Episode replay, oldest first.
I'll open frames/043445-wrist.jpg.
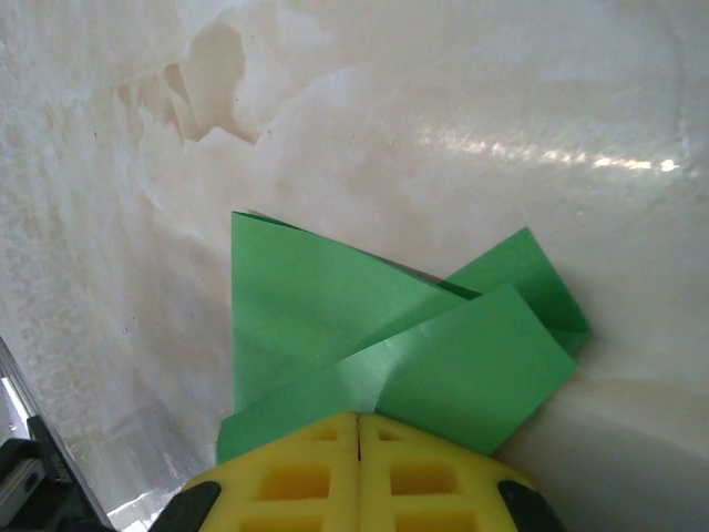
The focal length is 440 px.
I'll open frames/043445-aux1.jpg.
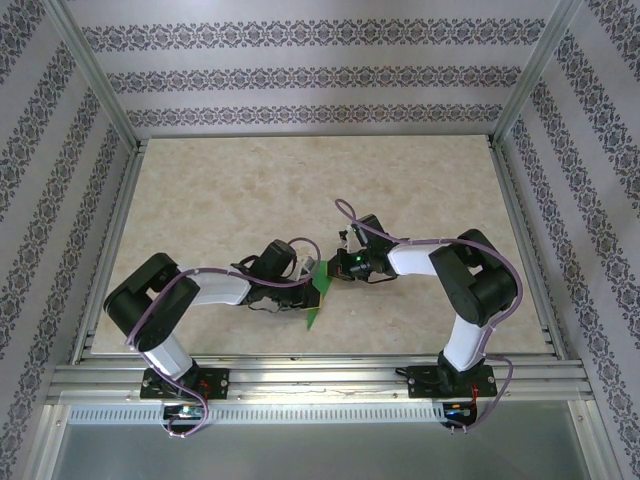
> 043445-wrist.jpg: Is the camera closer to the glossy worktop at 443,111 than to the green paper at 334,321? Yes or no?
Yes.
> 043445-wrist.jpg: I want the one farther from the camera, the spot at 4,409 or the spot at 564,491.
spot at 4,409
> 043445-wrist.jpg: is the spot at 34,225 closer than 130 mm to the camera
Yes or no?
No.
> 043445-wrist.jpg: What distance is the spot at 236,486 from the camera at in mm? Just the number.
63
